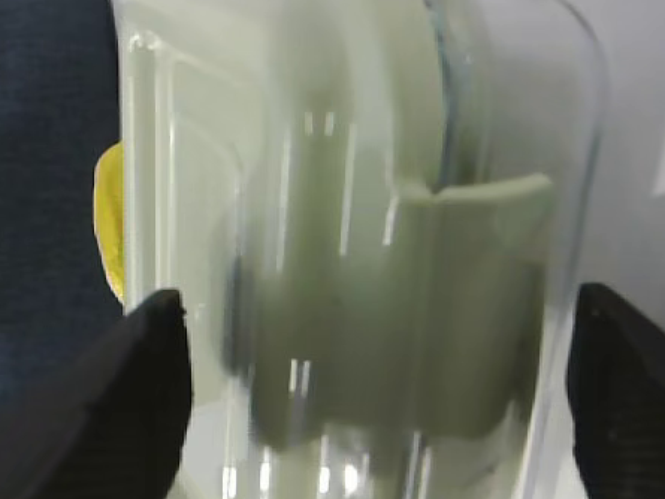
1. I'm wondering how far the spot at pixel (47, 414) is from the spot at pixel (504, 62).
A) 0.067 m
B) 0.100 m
B) 0.100 m
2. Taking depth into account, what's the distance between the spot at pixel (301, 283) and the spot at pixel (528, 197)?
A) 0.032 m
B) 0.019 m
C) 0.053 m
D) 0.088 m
A) 0.032 m
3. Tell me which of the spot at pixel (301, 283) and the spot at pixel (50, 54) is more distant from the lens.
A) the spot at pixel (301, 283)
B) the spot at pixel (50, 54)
B) the spot at pixel (50, 54)
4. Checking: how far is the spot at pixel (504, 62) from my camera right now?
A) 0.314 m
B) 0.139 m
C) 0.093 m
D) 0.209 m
B) 0.139 m
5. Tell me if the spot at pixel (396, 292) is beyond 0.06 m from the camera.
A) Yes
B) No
A) Yes
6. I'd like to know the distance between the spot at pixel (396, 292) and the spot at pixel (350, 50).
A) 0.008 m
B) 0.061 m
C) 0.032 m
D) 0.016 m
C) 0.032 m
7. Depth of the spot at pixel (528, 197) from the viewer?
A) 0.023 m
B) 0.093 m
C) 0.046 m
B) 0.093 m
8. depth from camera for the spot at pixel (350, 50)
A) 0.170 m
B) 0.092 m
B) 0.092 m
